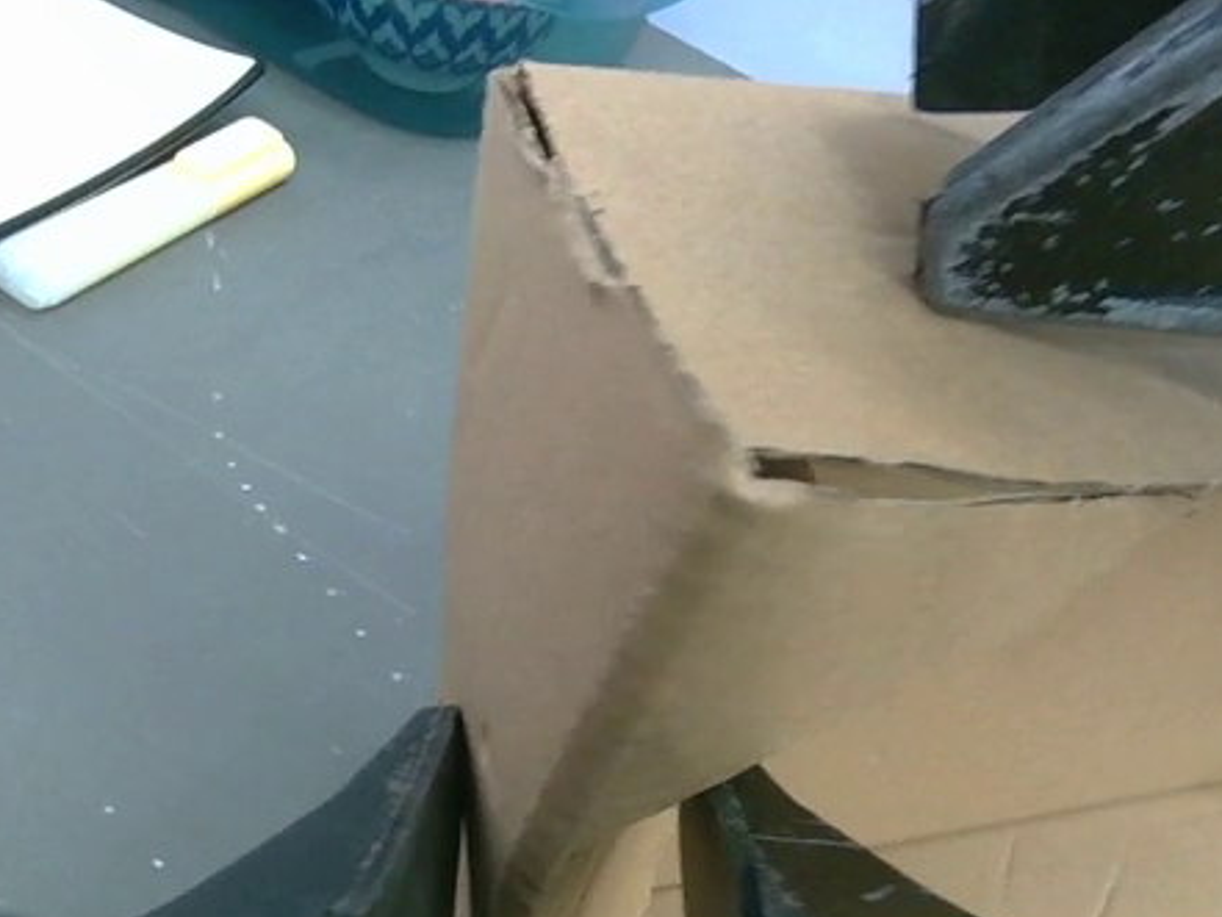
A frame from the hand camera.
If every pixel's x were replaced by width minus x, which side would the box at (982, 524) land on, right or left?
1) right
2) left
2)
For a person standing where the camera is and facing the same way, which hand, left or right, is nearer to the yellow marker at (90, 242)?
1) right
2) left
2)
